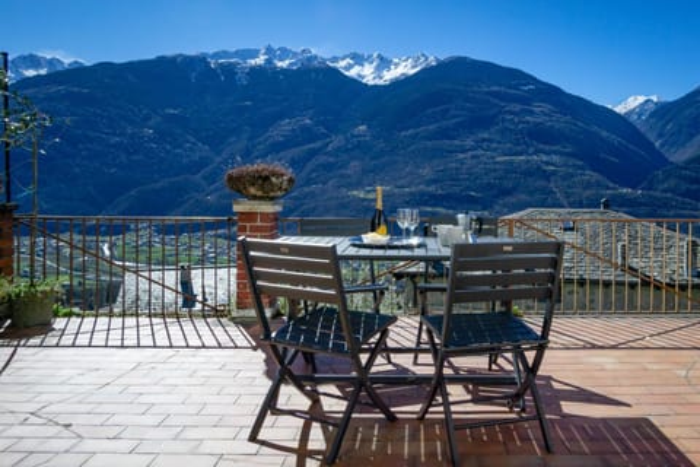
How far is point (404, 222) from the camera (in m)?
2.996
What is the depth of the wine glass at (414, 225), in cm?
298.8
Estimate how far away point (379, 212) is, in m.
3.206
